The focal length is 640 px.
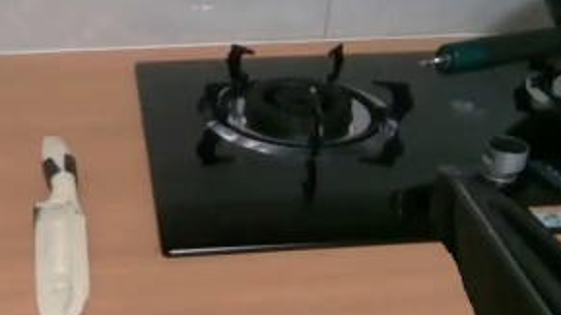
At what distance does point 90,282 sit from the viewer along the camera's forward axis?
0.460 m

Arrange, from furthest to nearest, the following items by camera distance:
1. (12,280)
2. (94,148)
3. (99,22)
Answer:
(99,22) → (94,148) → (12,280)

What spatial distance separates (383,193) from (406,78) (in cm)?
26.7

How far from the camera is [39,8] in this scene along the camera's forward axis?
84.8 cm

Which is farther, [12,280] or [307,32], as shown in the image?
[307,32]

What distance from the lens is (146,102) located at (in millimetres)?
701

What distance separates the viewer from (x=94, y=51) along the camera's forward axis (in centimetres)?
88.0

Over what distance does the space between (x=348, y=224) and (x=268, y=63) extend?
13.95 inches

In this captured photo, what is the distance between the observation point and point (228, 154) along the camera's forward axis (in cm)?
62.1

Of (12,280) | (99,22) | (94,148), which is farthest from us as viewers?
(99,22)

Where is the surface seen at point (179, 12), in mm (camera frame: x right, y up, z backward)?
(-145, 206, -912)

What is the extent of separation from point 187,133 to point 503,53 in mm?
327

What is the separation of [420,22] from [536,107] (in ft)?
0.964

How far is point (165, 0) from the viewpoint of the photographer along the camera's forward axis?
2.946 ft

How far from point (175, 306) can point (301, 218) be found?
14.6 cm

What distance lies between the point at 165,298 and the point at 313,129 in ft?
0.903

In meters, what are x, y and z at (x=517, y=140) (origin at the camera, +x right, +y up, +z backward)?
(0.218, 0.014, -0.660)

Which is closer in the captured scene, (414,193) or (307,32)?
(414,193)

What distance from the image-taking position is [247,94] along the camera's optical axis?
0.708 metres

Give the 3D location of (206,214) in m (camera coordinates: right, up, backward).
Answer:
(-0.063, -0.048, -0.538)

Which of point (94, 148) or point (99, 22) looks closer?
point (94, 148)

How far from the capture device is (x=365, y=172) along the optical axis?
2.058ft

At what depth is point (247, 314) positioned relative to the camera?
0.461 m
